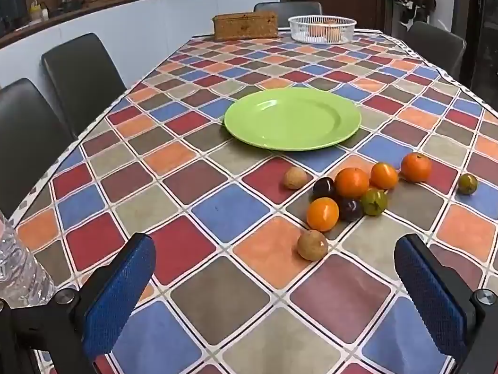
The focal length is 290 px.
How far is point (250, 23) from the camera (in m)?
1.051
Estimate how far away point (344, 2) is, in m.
2.307
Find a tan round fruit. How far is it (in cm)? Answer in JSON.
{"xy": [311, 244], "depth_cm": 24.8}
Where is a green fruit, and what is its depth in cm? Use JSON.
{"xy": [373, 202], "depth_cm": 29.0}
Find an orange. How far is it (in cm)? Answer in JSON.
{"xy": [321, 216], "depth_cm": 27.6}
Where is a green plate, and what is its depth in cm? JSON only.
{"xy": [282, 118], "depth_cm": 48.4}
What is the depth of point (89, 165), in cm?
40.2
